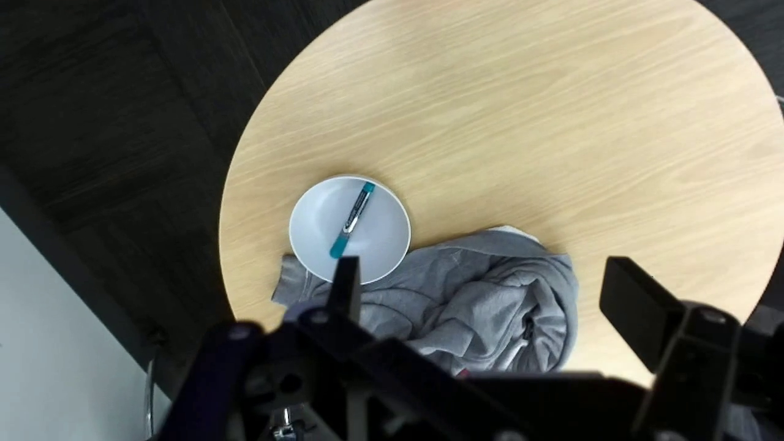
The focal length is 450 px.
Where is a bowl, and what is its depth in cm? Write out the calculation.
Position in the image: (380, 241)
Edge pixels: (289, 224), (410, 233)
Apparent size = sqrt((410 - 289)^2 + (233 - 224)^2) = 121 px
Physical size ≈ 17.5 cm
Distance from the camera = focal length * physical size / apparent size = 450 * 17.5 / 121 = 65.1 cm
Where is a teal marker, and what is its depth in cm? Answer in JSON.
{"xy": [339, 247], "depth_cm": 69.5}
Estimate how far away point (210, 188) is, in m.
1.414
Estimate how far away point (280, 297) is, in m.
0.726
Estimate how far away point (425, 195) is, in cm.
67.9
